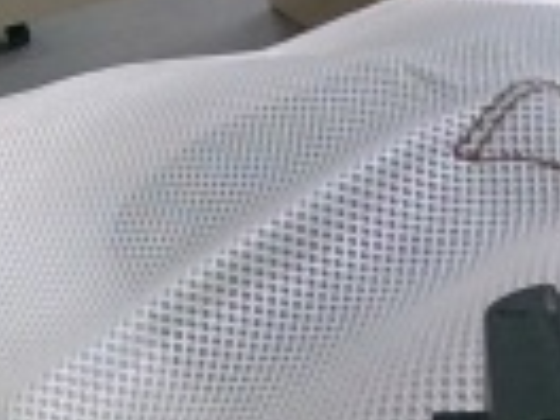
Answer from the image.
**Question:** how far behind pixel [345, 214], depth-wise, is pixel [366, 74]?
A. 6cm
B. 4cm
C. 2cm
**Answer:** A.

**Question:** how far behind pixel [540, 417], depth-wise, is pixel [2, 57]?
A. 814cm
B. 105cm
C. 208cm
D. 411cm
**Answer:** C.

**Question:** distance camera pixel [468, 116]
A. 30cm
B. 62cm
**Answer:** A.

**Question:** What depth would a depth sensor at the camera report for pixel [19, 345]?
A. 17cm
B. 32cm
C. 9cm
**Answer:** B.

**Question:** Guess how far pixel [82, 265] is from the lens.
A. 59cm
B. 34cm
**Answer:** B.

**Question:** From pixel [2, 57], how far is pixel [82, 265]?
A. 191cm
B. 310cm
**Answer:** A.

